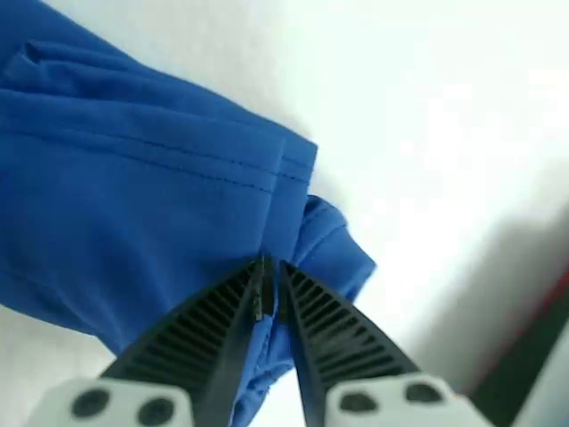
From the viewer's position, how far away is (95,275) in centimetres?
14.3

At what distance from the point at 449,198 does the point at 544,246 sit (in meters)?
0.05

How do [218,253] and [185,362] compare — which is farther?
[218,253]

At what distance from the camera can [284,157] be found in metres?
0.14

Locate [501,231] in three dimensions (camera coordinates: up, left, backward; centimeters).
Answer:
(-0.7, -8.7, -16.0)

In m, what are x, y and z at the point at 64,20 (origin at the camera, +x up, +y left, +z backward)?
(0.063, 0.072, -0.134)

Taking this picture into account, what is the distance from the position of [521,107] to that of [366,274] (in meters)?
0.08

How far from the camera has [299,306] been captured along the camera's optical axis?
106 mm

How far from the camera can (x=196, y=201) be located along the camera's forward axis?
14.1 cm

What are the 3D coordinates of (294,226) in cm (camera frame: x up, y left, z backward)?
(-0.4, -0.4, -14.2)

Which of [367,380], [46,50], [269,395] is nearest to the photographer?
[367,380]

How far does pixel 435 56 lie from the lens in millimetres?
143

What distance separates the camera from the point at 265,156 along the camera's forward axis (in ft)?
0.45

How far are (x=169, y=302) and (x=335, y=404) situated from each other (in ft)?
0.29

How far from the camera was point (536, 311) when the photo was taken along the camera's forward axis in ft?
0.55

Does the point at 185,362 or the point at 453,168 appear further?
the point at 453,168

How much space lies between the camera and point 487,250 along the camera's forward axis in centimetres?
16.2

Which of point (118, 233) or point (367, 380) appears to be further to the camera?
point (118, 233)

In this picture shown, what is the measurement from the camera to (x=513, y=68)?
14.4 cm

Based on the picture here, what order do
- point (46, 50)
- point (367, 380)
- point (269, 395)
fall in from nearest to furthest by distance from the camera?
point (367, 380) → point (46, 50) → point (269, 395)

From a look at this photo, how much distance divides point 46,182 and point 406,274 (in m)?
0.14

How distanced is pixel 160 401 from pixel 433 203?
122 mm

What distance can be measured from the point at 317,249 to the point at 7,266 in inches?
4.31
